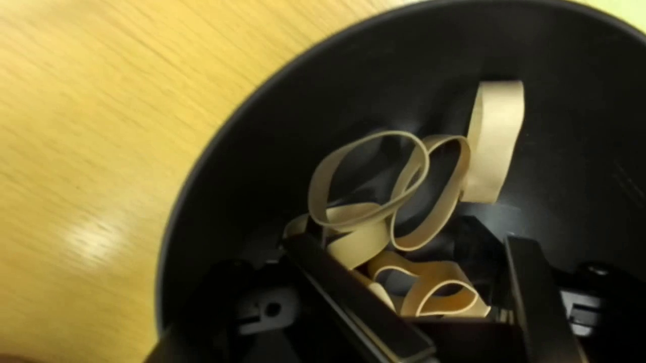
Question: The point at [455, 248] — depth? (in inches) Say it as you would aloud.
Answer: seven inches

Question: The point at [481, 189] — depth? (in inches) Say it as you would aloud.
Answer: six inches

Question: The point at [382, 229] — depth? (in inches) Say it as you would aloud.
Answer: seven inches

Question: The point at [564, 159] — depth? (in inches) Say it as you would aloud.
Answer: six inches

